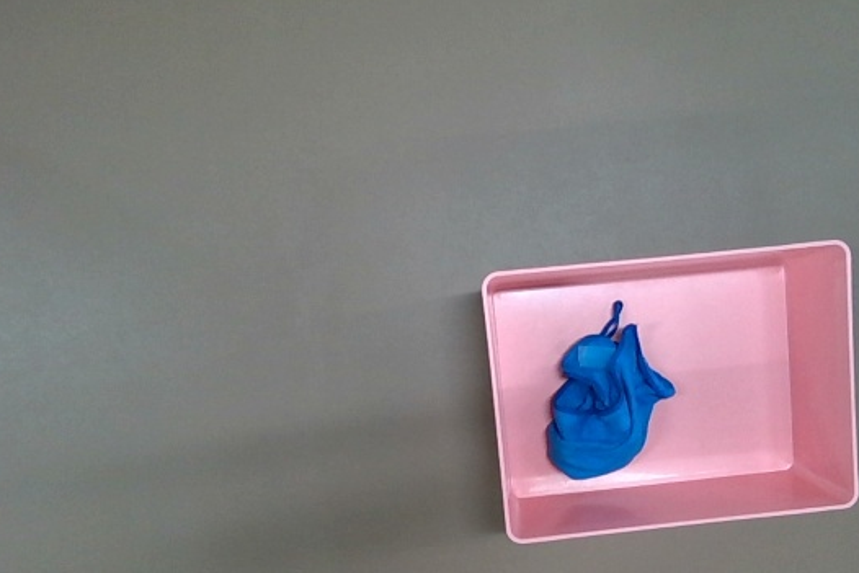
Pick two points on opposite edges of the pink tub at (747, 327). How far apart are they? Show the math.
Real span: about 33.3 cm
Opposite edges: (495, 408), (853, 375)
Span in the image = sqrt((853 - 495)^2 + (408 - 375)^2) = 360 px
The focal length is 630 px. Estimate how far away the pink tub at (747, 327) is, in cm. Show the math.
Distance = focal length * real span / span in the image = 630 * 33.3 / 360 = 58.3 cm
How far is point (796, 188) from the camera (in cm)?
62.3
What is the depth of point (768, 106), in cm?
61.3
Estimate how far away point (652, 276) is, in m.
0.63
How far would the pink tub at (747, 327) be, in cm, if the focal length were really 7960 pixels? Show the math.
Distance = focal length * real span / span in the image = 7960 * 33.3 / 360 = 736.3 cm
